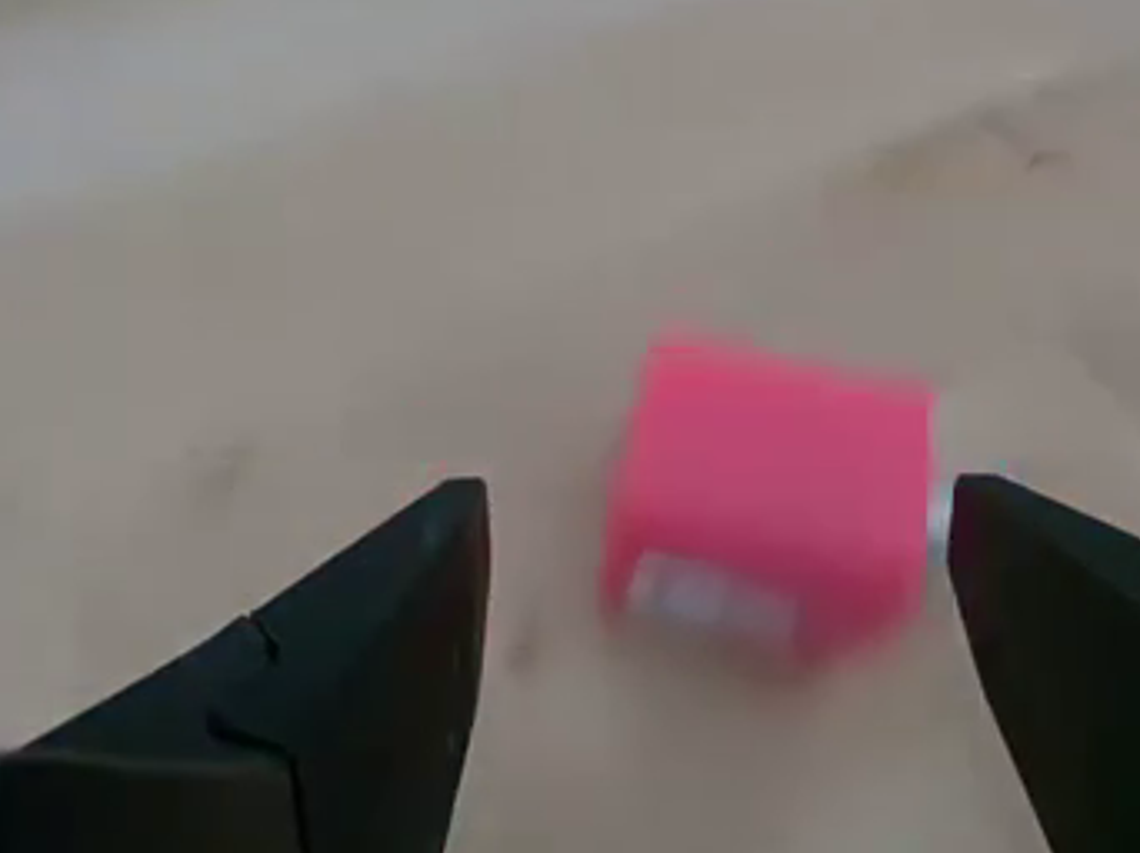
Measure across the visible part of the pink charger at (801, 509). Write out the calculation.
Physical size: about 4.0 cm
Edges: (616, 472), (923, 534)
Apparent size = sqrt((923 - 616)^2 + (534 - 472)^2) = 313 px
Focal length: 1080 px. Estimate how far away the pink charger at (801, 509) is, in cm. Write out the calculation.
Distance = focal length * physical size / apparent size = 1080 * 4.0 / 313 = 13.8 cm
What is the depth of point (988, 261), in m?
0.203
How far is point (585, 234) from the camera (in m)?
0.196
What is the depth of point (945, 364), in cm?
19.0
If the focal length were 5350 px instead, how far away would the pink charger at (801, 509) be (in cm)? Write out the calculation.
Distance = focal length * physical size / apparent size = 5350 * 4.0 / 313 = 68.4 cm
